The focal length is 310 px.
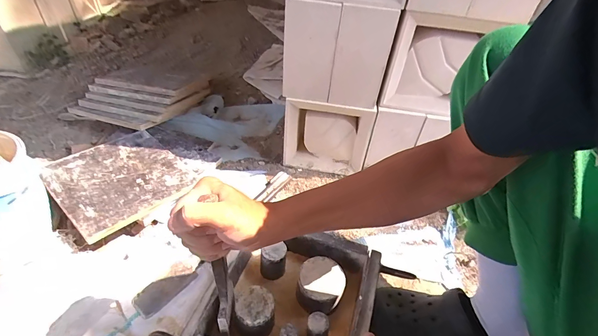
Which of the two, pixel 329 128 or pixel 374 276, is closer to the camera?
pixel 374 276

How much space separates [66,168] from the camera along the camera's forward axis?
2.151 ft

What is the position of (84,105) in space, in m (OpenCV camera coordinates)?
(-0.554, -0.161, 0.811)

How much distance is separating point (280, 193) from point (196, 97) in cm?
44.0

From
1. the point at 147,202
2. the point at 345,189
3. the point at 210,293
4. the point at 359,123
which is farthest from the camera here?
the point at 359,123

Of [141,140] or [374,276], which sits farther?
[141,140]

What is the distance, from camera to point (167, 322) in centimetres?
53.7

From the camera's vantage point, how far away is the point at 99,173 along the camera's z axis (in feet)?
2.180

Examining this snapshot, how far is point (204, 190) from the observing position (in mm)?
302

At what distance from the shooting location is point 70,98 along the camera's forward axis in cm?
94.9

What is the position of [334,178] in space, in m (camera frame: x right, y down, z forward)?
(0.090, 0.028, 0.808)

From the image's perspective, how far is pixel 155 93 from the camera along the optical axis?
2.759 feet

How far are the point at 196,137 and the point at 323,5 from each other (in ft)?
1.584

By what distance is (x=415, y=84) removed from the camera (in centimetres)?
66.5

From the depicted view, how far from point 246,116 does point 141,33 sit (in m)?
0.708

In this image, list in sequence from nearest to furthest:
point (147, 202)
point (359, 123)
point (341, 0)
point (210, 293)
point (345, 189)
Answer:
point (345, 189) < point (210, 293) < point (341, 0) < point (147, 202) < point (359, 123)

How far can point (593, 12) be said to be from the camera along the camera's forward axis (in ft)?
0.669

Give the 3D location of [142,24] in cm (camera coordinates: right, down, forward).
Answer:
(-65.8, -60.7, 132.5)

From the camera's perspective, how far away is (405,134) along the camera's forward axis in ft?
2.370

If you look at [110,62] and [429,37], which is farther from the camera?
[110,62]

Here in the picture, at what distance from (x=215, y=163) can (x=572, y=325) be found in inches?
27.18

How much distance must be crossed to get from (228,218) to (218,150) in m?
0.573

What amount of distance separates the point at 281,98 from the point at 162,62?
0.558 meters
